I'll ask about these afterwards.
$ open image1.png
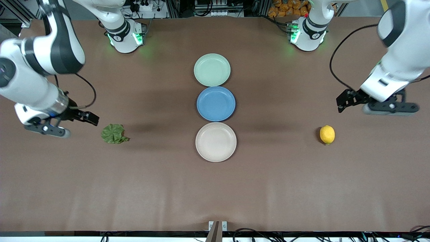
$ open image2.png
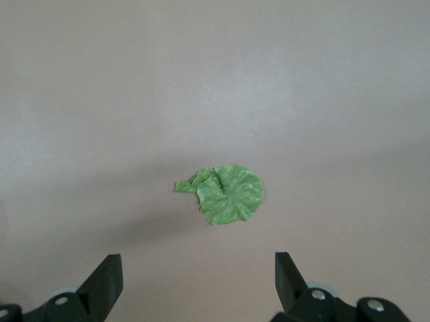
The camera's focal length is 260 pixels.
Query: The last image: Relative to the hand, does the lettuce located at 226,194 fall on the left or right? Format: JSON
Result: {"result": "right"}
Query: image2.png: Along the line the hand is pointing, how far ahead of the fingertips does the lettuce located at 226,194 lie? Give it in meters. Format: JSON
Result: {"result_m": 0.280}
